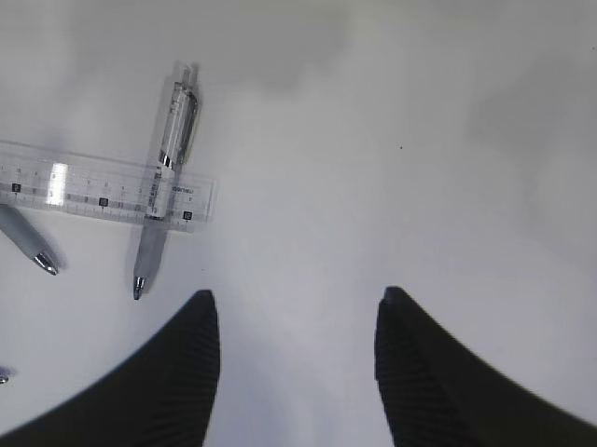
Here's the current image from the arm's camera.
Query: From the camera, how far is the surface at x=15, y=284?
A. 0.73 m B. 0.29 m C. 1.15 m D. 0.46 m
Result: B
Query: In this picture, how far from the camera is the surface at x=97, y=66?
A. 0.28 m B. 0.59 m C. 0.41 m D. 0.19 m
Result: A
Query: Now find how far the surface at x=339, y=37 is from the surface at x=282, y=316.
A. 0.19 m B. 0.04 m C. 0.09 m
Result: A
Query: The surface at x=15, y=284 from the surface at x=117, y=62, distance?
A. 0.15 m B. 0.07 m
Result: A
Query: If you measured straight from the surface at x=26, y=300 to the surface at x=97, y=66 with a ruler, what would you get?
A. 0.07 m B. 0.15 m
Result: B
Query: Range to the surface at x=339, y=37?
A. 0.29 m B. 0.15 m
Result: A
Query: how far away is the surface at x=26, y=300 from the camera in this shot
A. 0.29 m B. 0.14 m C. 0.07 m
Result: A
